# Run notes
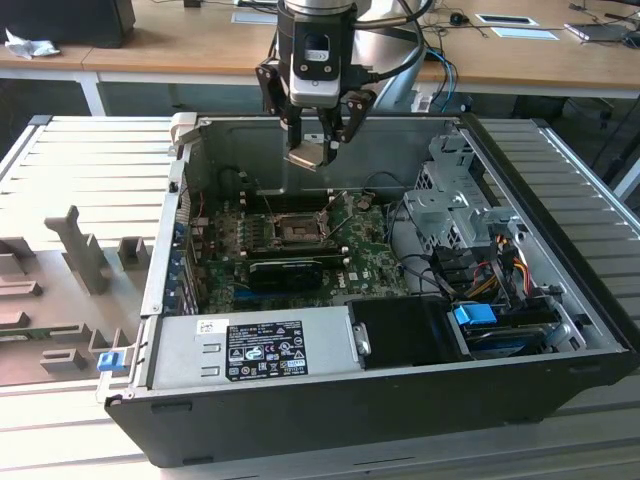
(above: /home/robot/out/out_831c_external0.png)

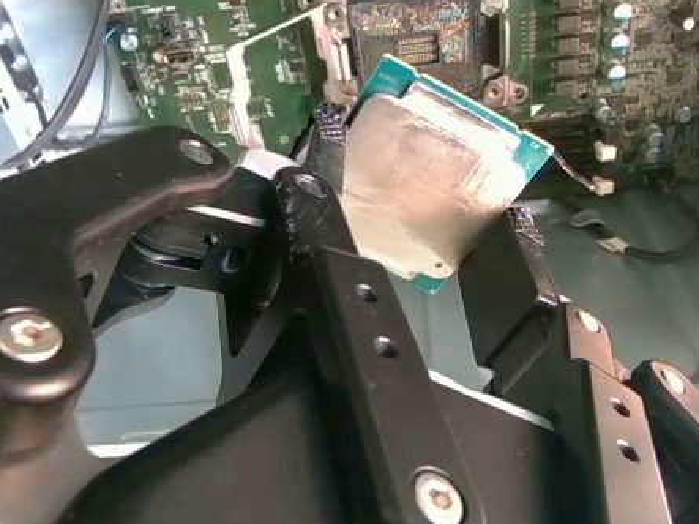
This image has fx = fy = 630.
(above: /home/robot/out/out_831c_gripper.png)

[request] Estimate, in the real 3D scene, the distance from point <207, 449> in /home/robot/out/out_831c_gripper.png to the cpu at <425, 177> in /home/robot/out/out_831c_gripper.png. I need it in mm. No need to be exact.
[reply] 89 mm
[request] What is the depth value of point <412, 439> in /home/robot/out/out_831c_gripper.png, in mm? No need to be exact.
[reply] 67 mm
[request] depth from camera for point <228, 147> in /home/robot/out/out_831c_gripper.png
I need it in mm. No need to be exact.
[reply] 326 mm
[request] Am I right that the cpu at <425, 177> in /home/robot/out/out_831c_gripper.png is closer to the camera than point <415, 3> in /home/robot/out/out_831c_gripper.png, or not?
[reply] yes
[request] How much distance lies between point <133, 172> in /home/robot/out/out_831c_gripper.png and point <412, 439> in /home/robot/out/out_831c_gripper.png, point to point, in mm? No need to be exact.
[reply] 55 mm
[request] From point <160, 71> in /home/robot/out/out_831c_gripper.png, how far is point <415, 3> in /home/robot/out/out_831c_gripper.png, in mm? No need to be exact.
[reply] 127 mm
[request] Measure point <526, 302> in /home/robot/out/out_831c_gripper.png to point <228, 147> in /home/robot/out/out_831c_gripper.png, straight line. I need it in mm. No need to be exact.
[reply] 233 mm
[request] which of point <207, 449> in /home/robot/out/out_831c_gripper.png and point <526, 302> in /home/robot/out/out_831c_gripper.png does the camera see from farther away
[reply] point <526, 302> in /home/robot/out/out_831c_gripper.png
